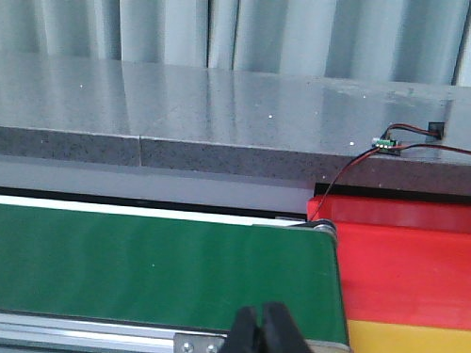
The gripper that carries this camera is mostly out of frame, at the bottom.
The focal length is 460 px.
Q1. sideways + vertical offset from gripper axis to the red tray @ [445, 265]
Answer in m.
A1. 0.200 m to the right and 0.161 m down

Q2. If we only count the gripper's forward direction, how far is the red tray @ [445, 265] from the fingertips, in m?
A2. around 0.363 m

